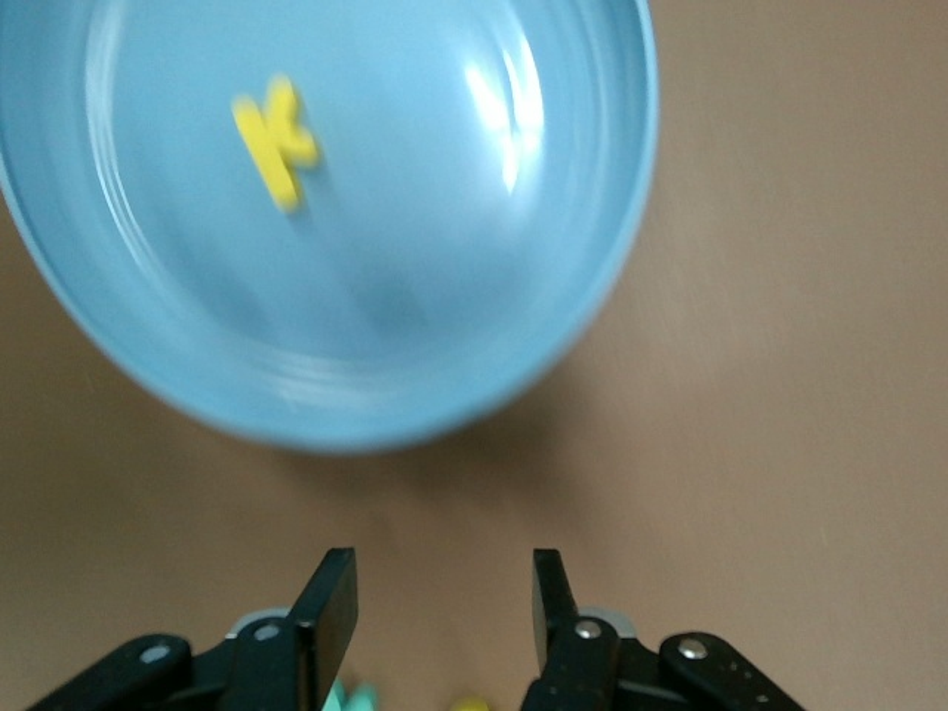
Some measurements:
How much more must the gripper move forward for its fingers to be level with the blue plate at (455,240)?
around 3.6 cm
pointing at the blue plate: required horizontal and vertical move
0.3 cm to the right; 10.0 cm up
